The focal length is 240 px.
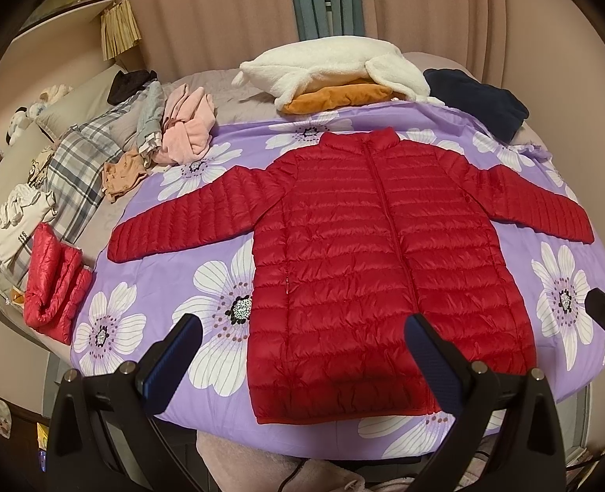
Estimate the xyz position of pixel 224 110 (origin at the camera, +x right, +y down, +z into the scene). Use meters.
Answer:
(-0.264, -0.455, 0.694)

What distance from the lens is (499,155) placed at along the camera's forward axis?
470mm

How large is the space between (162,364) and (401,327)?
0.812ft

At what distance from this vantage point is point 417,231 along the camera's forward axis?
34.7 centimetres

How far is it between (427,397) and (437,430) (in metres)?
0.06

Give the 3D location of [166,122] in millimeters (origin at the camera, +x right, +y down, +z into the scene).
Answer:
(-416, -376, 584)

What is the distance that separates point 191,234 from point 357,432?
428 millimetres

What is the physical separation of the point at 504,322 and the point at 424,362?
276 millimetres

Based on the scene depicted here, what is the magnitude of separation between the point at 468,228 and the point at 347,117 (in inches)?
16.74

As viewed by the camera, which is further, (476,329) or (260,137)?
(260,137)

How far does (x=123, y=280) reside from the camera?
0.41 metres

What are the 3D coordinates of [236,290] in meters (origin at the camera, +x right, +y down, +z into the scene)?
(-0.102, 0.068, 0.360)

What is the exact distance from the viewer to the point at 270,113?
0.64m

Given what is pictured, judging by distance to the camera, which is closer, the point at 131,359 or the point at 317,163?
the point at 131,359

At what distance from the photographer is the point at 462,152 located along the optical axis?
49.4 centimetres

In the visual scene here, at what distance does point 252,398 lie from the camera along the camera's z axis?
245 mm

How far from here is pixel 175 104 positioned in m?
0.59

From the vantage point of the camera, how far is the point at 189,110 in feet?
2.00

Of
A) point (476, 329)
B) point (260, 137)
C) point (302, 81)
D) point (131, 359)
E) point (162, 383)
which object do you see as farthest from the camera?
point (260, 137)

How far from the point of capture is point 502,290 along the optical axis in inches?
10.34

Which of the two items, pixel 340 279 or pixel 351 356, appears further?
pixel 340 279

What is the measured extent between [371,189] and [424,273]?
0.20m

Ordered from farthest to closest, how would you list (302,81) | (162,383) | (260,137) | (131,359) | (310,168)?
1. (260,137)
2. (302,81)
3. (310,168)
4. (131,359)
5. (162,383)
